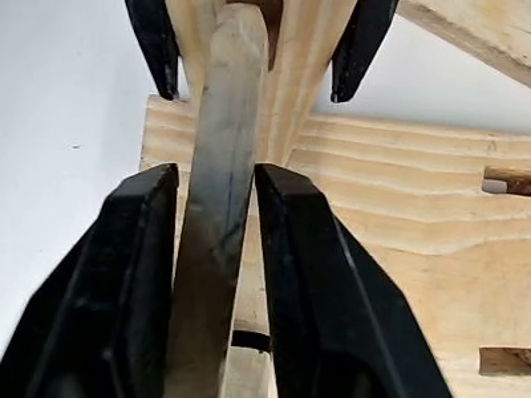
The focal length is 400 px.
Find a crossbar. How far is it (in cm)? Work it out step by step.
Location: (222, 165)
Edge pixels: (181, 232), (242, 241)
Size in pixels = √((242 - 181)² + (241 - 232)²) = 62 px
Physical size ≈ 1.3 cm
Depth = focal length × physical size / size in pixels = 400 × 1.3 / 62 = 8.4 cm
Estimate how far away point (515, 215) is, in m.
0.185
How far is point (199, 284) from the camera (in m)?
0.080
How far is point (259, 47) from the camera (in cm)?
9.8
